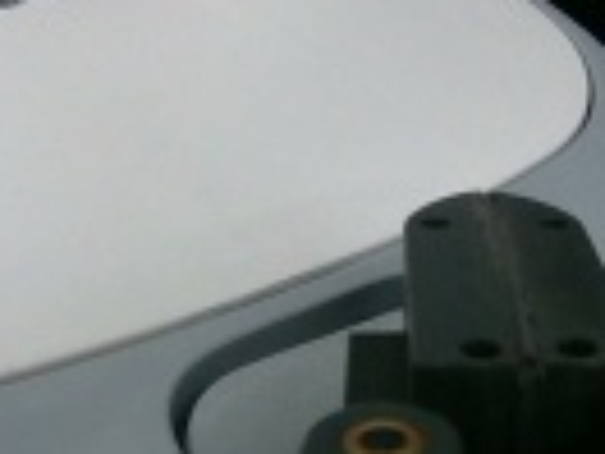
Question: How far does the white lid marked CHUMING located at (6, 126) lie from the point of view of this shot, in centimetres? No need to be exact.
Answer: It's about 14 cm away.

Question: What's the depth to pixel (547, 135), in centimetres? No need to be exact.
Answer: It's about 15 cm away.

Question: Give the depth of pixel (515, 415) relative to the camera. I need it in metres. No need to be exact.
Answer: Its depth is about 0.08 m.

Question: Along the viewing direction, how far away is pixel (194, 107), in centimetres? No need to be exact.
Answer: It's roughly 14 cm from the lens.

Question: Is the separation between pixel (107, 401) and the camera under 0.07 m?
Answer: no

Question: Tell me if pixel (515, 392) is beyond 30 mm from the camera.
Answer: yes

